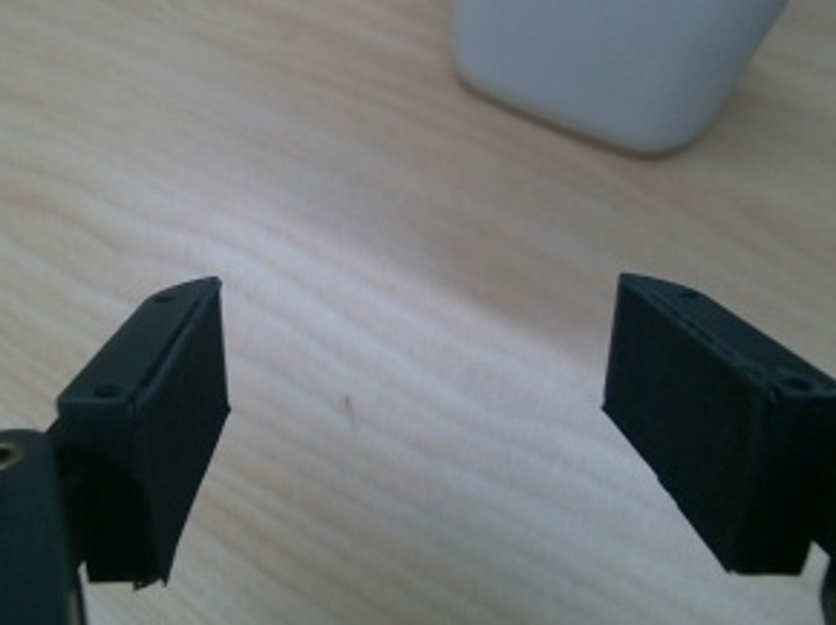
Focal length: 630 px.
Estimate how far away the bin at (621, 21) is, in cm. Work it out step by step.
True size ≈ 10.1 cm
Edge pixels: (454, 44), (759, 44)
Size in the image = 759 - 454 = 305 px
Distance = focal length · true size / size in the image = 630 · 10.1 / 305 = 20.9 cm
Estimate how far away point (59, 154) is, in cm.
23.4
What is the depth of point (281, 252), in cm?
20.7
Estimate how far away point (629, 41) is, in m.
0.20
